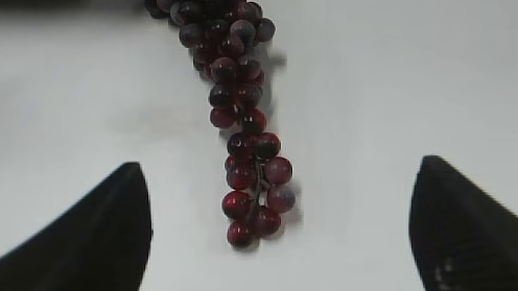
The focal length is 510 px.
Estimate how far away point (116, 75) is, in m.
0.447
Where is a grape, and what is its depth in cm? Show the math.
Location: (279, 167)
Edge pixels: (278, 156), (278, 184)
Size in pixels = 184 - 156 = 28 px
Physical size: about 1.9 cm
Depth = focal length * physical size / size in pixels = 510 * 1.9 / 28 = 34.6 cm
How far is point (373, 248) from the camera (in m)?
0.351
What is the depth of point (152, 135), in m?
0.409
